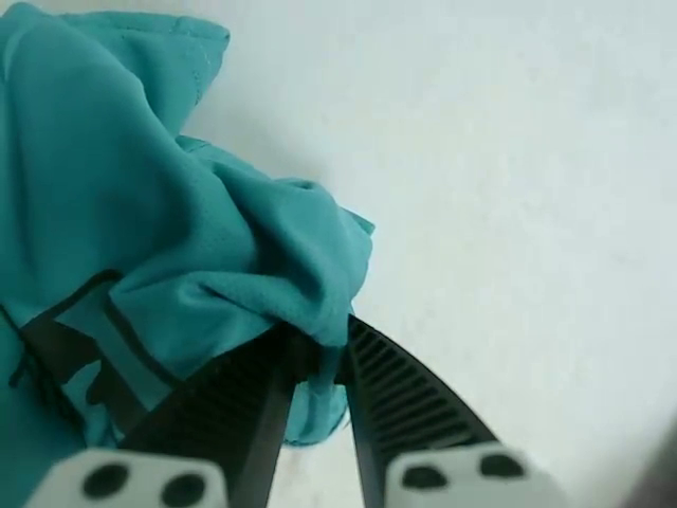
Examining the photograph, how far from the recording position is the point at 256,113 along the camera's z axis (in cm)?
18.2

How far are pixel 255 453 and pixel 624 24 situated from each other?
0.687 ft

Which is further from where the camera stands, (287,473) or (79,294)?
(287,473)

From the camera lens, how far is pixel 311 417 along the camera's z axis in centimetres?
15.4

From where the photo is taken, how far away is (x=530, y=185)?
191 millimetres

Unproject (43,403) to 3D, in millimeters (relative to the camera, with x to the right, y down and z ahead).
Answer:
(-91, 49, 152)

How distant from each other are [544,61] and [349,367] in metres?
0.149

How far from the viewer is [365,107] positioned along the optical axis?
7.29 inches

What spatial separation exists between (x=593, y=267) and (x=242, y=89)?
15.5cm

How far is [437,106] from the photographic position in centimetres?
18.7

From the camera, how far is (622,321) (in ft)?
0.640

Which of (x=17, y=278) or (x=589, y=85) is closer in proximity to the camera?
(x=17, y=278)

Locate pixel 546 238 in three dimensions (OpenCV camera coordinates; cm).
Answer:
(8.5, -0.3, 19.2)

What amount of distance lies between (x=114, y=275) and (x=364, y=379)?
0.280 ft

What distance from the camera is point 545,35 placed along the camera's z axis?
0.622 feet

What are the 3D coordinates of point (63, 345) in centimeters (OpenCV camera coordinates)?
(-8.2, 3.0, 14.7)

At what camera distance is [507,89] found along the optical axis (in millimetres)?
189

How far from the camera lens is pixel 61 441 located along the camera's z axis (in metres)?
0.152

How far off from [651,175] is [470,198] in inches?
2.95

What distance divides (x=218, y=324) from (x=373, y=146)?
0.307 ft
